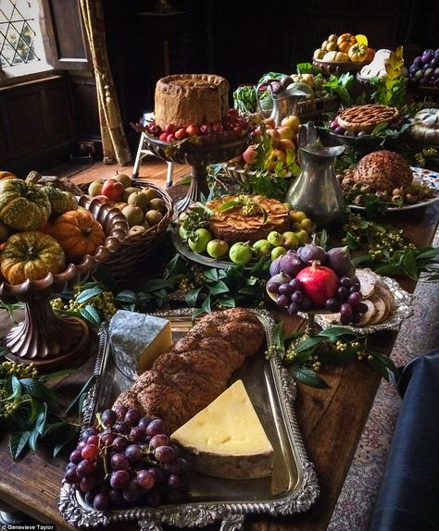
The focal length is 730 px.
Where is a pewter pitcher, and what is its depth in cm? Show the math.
Pixel: (317, 179)
Edge pixels: (311, 122), (320, 227)
Size in the image = sqrt((320 - 311)^2 + (227 - 122)^2) = 105 px
Real size: about 26.4 cm
Depth = focal length * real size / size in the image = 730 * 26.4 / 105 = 183.5 cm
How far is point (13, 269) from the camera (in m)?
1.26
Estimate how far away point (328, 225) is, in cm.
188.6
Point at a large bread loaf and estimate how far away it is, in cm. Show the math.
Pixel: (196, 367)
Edge pixels: (143, 412), (256, 315)
Size in the image = sqrt((256 - 143)^2 + (412 - 315)^2) = 149 px
Real size: about 26.4 cm
Depth = focal length * real size / size in the image = 730 * 26.4 / 149 = 129.3 cm
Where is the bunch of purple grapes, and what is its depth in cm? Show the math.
Pixel: (127, 463)
Edge pixels: (70, 455), (187, 470)
Size in the image = sqrt((187 - 70)^2 + (470 - 455)^2) = 118 px
Real size: about 18.0 cm
Depth = focal length * real size / size in the image = 730 * 18.0 / 118 = 111.4 cm
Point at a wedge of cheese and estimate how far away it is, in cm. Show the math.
Pixel: (227, 438)
Edge pixels: (195, 414), (271, 472)
Size in the image = sqrt((271 - 195)^2 + (472 - 414)^2) = 96 px
Real size: about 15.3 cm
Depth = focal length * real size / size in the image = 730 * 15.3 / 96 = 116.3 cm
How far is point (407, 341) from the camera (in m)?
2.51
